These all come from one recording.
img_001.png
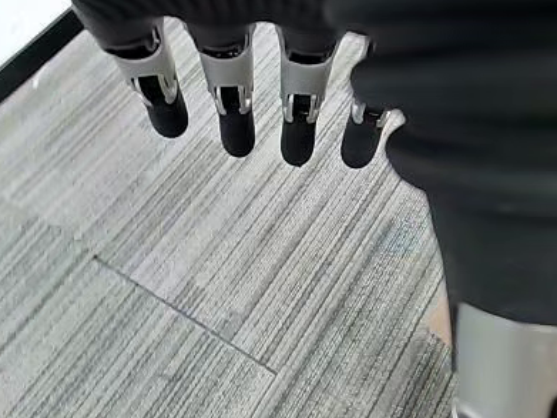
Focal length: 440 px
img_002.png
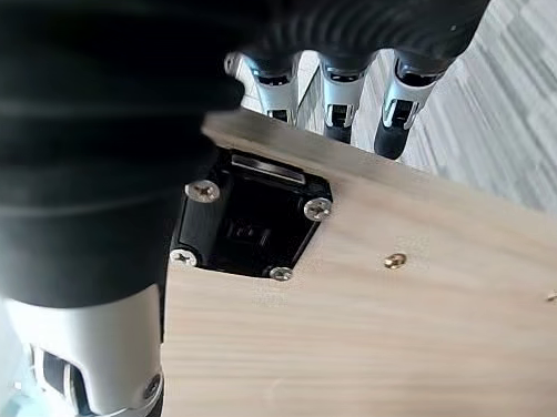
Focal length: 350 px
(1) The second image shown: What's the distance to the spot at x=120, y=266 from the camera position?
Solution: 2.4 inches
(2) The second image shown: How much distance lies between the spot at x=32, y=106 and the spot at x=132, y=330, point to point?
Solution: 1.9 inches
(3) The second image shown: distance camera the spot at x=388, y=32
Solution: 3.3 inches
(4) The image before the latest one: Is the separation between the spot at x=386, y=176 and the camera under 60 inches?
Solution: yes
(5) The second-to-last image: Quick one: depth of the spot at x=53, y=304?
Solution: 20.7 inches
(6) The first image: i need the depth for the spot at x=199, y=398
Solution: 18.5 inches
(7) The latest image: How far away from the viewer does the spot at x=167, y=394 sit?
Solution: 7.2 inches
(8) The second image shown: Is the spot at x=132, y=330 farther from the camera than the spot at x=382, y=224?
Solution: no
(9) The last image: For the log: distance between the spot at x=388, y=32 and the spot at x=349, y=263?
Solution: 2.4 inches
